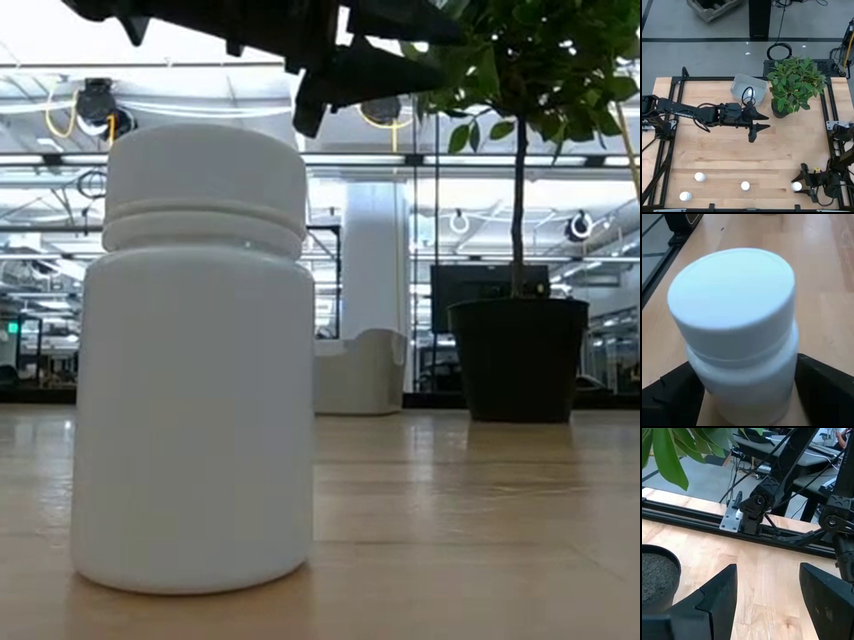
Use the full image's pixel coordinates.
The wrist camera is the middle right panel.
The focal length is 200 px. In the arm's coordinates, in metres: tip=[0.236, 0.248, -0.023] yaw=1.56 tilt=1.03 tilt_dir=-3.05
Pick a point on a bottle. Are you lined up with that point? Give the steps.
Bottle: pixel (738, 335)
Going straight down, the gripper lands at: (749, 361)
Error right in the image ≈ 0.001 m
Error up in the image ≈ -0.026 m (as if seen from straight overhead; perspective puts the point's pixel above the landing spot)
Image right, in the arm's axes = (cos(yaw), sin(yaw)) = (cos(1.56), sin(1.56)) = (0.011, 1.000)
Image up, in the arm's axes = (-sin(yaw), cos(yaw)) = (-1.000, 0.011)
Move = error right * image right + error up * image up = 0.001 * (0.011, 1.000) + (-0.026) * (-1.000, 0.011) = (0.026, 0.001) m
Goal = tip + move = (0.236, 0.248) + (0.026, 0.001) = (0.262, 0.249) m
Distance to move = sqrt(0.026^2 + 0.001^2) = 0.026 m
Lined up (within 0.02 m)? 0.026 >= 0.02, so no
